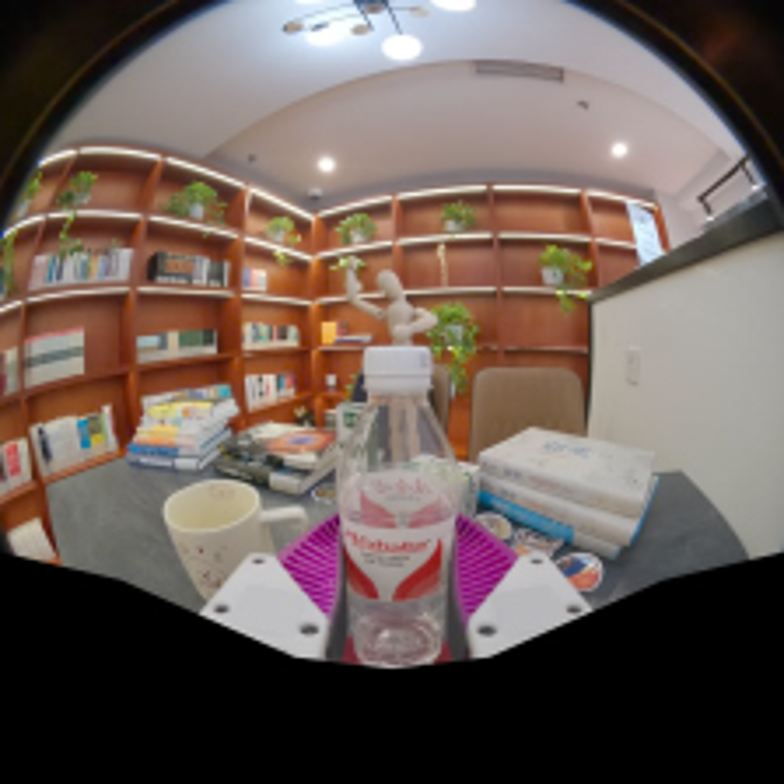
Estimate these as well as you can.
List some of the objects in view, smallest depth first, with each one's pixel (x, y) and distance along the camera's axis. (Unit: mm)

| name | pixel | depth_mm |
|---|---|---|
| round coaster | [582, 568] | 226 |
| white mug | [211, 526] | 228 |
| stack of books | [596, 498] | 261 |
| white book | [589, 470] | 303 |
| stack of books | [183, 428] | 531 |
| brown chair | [505, 400] | 935 |
| stack of books | [162, 267] | 1277 |
| stack of books | [190, 341] | 1591 |
| green potted plant | [565, 271] | 1825 |
| green potted plant | [456, 215] | 2037 |
| green potted plant | [456, 334] | 2137 |
| stack of books | [264, 390] | 2235 |
| green potted plant | [355, 229] | 2298 |

